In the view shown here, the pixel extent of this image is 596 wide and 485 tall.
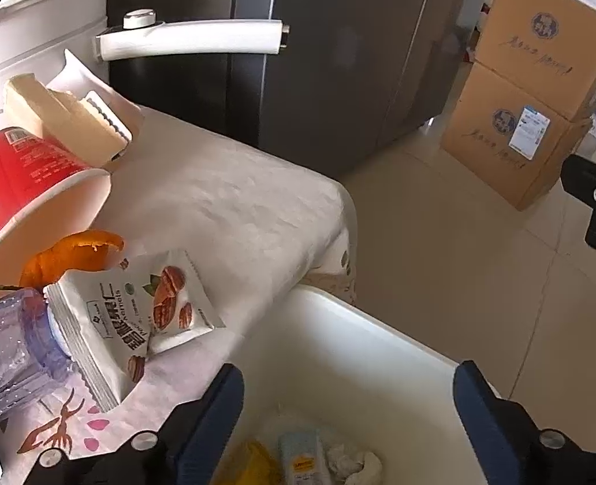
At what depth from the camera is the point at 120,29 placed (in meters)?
0.299

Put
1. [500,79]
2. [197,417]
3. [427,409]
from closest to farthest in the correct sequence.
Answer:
[197,417] < [427,409] < [500,79]

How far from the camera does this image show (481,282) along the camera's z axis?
650 mm

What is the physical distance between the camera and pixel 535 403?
1.556 ft

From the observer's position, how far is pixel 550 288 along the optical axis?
2.180 ft

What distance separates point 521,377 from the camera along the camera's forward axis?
20.06 inches

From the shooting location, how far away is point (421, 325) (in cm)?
57.0

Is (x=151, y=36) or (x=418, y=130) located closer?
(x=151, y=36)

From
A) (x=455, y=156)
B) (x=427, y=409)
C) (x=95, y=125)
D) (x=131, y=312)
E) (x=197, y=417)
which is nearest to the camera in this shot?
(x=197, y=417)

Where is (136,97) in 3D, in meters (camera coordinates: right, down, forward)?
(-0.345, -0.304, 0.647)

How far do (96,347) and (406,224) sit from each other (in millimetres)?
686

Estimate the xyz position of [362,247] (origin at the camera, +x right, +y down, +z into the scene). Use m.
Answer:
(0.123, 0.008, 0.677)

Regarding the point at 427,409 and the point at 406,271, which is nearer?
the point at 427,409

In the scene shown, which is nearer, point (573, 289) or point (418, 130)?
point (573, 289)

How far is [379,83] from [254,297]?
580 millimetres

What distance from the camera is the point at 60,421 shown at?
0.144m

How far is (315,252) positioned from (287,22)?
30.4 centimetres

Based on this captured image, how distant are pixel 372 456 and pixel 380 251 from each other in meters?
0.394

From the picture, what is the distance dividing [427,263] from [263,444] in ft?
1.511

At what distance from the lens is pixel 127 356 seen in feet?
0.498

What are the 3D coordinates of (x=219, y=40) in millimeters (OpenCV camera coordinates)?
(-87, -209, 320)

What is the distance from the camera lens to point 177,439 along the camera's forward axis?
7.3 cm

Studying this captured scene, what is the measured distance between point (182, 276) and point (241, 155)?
0.145 metres
